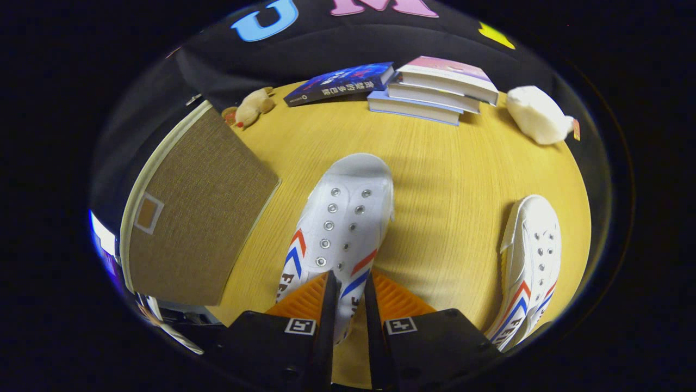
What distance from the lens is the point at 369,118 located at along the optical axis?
0.29 meters

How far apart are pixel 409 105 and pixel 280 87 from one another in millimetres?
657

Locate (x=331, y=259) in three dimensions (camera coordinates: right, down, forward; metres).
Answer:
(-0.017, 0.053, 0.139)

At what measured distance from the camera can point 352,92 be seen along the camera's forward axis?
0.30 metres

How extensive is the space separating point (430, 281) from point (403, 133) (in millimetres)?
236

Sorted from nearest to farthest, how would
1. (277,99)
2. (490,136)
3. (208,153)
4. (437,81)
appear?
(208,153) → (437,81) → (490,136) → (277,99)

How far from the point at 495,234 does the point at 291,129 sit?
1.320 feet

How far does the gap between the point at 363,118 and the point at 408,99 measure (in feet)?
0.30

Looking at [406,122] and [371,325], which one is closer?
[371,325]

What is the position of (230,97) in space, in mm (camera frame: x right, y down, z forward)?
(-703, -698, 663)

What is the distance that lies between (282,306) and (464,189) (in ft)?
0.72

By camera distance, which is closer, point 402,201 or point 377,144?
point 402,201

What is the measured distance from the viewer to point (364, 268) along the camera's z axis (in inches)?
5.09

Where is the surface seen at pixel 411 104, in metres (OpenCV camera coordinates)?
(0.101, -0.193, 0.250)

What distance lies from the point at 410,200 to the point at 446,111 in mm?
196

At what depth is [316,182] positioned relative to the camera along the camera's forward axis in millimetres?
237

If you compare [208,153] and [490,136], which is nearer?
[208,153]

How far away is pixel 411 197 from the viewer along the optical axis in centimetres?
19.4

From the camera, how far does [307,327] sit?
60 mm

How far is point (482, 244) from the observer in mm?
146

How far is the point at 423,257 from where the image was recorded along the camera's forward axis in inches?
6.20

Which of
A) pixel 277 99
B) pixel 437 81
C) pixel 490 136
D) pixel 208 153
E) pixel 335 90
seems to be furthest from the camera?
pixel 277 99

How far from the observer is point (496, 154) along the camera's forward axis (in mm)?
195
